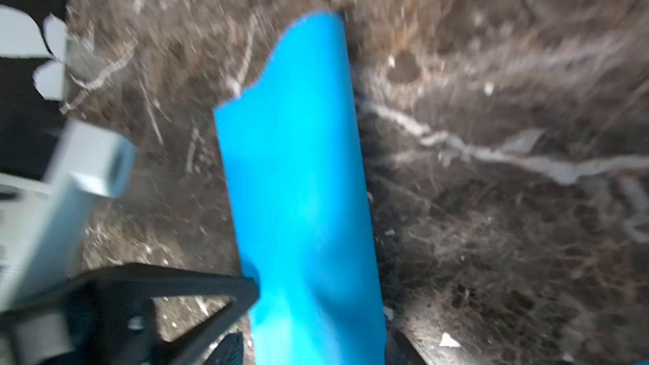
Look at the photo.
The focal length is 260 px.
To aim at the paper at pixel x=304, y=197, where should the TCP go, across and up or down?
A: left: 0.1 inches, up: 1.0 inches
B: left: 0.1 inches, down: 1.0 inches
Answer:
A
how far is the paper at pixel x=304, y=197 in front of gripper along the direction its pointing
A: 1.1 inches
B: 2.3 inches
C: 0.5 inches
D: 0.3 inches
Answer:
B
